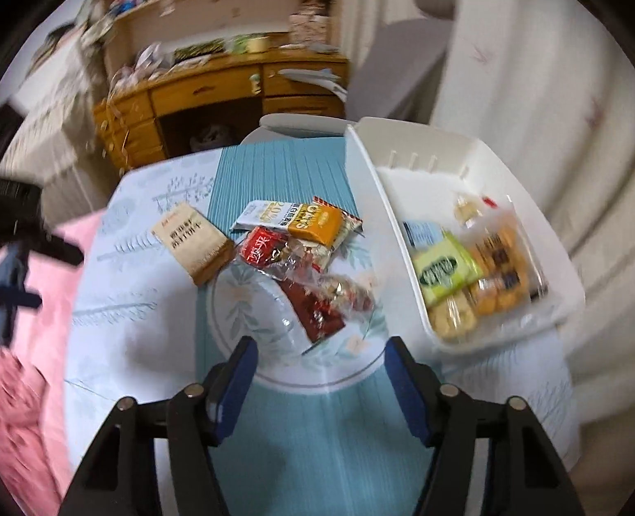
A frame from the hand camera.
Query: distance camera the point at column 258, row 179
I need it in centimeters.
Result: 35.8 cm
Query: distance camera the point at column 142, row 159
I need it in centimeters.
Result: 96.8 cm
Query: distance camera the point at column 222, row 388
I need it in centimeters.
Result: 7.1 cm
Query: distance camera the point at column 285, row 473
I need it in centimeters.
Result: 15.0 cm
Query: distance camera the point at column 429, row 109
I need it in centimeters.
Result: 49.7 cm
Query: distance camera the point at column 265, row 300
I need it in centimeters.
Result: 24.5 cm
